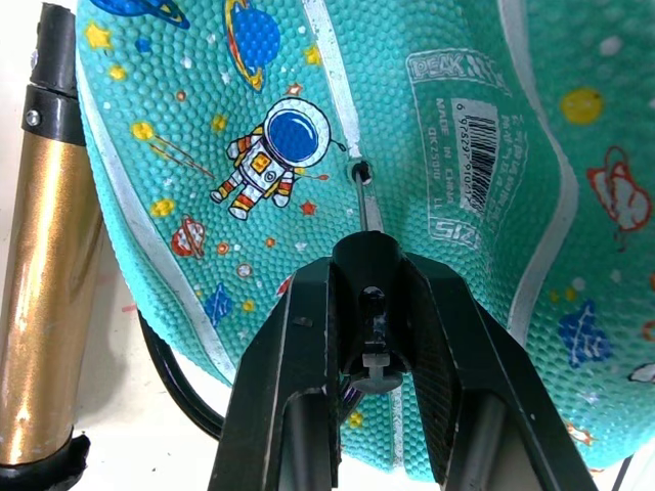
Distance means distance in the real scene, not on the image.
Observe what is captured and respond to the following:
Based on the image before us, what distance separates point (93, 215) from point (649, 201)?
0.16 m

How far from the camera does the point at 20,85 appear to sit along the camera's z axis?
0.441ft

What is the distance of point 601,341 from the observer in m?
0.08

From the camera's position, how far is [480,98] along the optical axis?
0.326 ft

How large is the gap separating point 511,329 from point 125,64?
0.11m

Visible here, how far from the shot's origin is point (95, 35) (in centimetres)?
8.5

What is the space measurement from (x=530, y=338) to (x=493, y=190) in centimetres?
3.9

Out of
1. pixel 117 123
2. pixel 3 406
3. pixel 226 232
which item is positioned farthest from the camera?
pixel 3 406

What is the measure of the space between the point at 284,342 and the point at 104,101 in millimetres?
71

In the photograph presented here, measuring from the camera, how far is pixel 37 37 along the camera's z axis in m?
0.12

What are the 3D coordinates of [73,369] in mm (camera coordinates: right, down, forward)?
(-107, 54, 165)

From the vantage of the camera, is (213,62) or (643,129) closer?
(643,129)

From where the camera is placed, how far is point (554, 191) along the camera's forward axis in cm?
8.2

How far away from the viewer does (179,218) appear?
0.359 feet

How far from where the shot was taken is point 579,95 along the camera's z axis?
0.226ft

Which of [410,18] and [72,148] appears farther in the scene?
[72,148]

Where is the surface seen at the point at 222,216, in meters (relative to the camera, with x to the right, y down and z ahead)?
(-0.031, -0.008, 0.118)

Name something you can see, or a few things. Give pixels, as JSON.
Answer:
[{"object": "needle", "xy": [363, 203]}]
